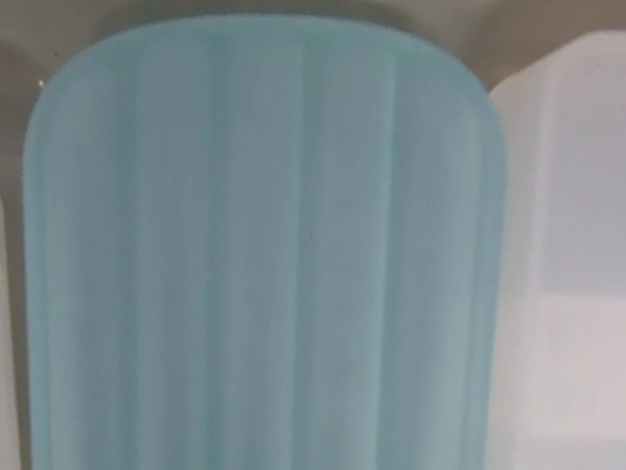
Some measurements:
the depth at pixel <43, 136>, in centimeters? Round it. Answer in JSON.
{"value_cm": 9}
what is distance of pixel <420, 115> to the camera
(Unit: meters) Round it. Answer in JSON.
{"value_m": 0.10}
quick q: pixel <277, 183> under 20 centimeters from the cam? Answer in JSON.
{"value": true}
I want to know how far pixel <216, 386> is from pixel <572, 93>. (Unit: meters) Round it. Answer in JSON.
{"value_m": 0.07}
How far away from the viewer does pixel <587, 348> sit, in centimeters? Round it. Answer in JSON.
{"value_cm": 11}
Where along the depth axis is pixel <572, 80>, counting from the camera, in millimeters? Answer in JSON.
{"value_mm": 107}
